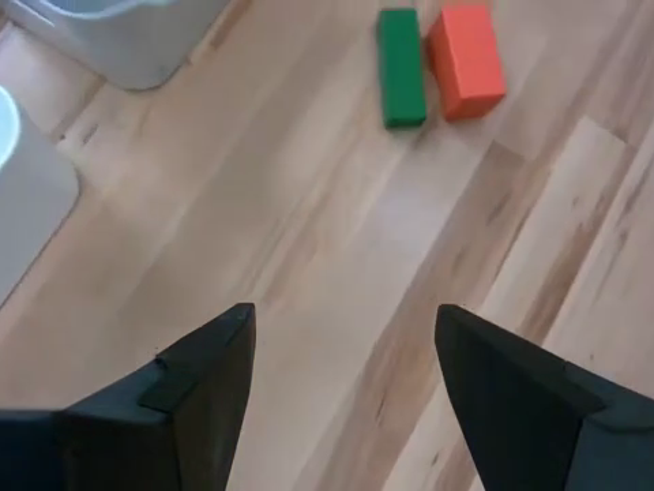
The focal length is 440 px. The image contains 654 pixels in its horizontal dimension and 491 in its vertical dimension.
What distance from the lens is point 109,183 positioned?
251mm

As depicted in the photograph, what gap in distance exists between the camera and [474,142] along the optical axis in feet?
0.920

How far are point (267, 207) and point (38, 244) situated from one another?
0.416ft

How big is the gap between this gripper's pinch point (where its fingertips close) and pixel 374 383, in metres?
0.151

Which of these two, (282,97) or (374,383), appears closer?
(374,383)

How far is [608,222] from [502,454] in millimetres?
254

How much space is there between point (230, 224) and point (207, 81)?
0.299 feet

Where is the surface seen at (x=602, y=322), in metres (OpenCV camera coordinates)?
(0.167, 0.047, 0.270)

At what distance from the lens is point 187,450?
0.059 metres

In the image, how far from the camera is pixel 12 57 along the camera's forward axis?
0.258 m

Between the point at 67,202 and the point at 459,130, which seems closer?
the point at 67,202

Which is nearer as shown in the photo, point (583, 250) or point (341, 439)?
point (341, 439)

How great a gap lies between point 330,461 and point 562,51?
299 mm

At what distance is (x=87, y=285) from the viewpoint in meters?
0.239

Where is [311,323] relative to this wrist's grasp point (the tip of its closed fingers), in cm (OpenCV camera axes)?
(-1.6, 2.4, 14.0)

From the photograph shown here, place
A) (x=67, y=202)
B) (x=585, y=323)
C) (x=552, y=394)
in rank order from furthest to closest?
(x=585, y=323), (x=67, y=202), (x=552, y=394)

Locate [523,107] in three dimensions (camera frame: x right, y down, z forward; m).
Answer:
(0.127, -0.090, 0.289)

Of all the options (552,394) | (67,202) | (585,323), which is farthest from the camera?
(585,323)

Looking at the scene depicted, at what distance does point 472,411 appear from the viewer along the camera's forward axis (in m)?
0.091

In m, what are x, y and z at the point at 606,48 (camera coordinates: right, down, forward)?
(0.190, -0.134, 0.304)

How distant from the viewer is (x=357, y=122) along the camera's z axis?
10.73 inches

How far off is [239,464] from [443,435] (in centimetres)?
11.4

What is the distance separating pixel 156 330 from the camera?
0.784ft

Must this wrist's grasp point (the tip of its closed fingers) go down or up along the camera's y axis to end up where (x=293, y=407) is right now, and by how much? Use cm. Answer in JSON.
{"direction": "down", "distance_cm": 6.9}

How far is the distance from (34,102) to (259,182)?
0.467ft

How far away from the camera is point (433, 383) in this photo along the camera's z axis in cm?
25.2

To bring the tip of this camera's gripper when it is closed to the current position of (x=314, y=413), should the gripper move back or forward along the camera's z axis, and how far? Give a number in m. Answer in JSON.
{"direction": "forward", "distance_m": 0.132}
